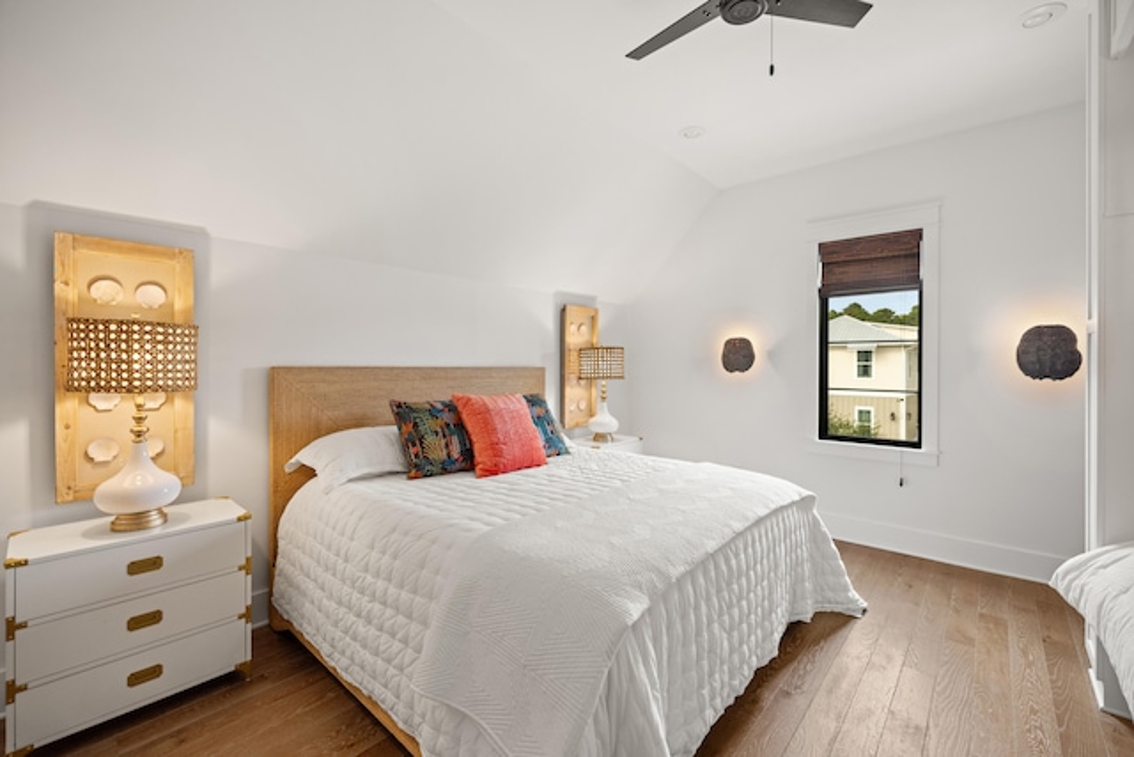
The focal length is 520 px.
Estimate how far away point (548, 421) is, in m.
3.12
